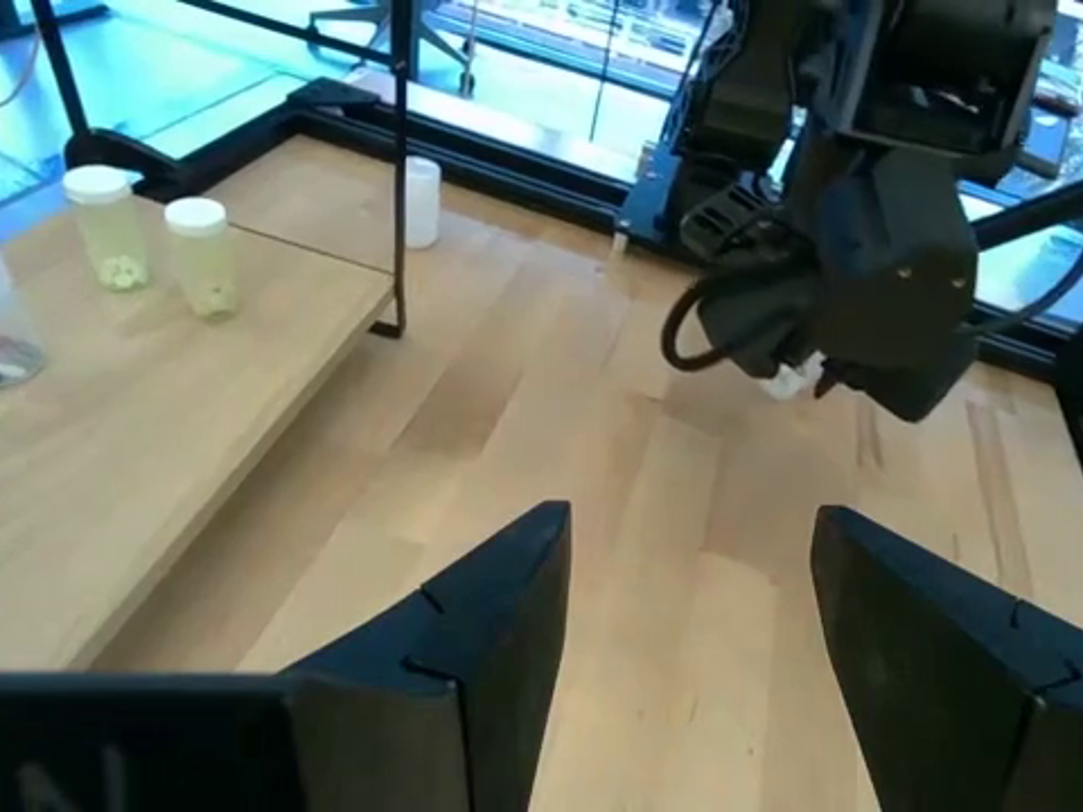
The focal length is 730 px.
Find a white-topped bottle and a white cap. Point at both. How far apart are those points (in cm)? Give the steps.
White-topped bottle: pixel (204, 262), depth ≈ 37.0 cm
White cap: pixel (195, 215), depth ≈ 35.6 cm
Gap across the image ≈ 2.1 cm
Depth gap = 37.0 - 35.6 = 1.4 cm
Straight-line distance = sqrt(gap across the image^2 + depth gap^2) = sqrt(2.1^2 + 1.4^2) = 2.5 cm
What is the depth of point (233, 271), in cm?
39.0
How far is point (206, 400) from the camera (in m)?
0.355
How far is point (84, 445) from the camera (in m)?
0.322
